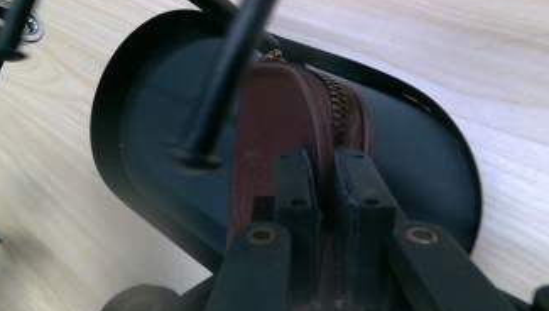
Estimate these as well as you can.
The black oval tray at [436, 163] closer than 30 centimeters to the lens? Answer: Yes
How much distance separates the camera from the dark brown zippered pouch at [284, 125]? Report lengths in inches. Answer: Depth: 5.2 inches.
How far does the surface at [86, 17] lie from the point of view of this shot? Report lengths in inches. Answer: The surface at [86, 17] sits about 15.0 inches away.
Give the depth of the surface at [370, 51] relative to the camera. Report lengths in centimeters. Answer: 23.7 centimeters from the camera.
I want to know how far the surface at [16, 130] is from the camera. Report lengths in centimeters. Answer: Roughly 40.6 centimeters from the viewpoint.
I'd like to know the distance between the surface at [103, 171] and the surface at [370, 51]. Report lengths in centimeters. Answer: Close to 22.1 centimeters.
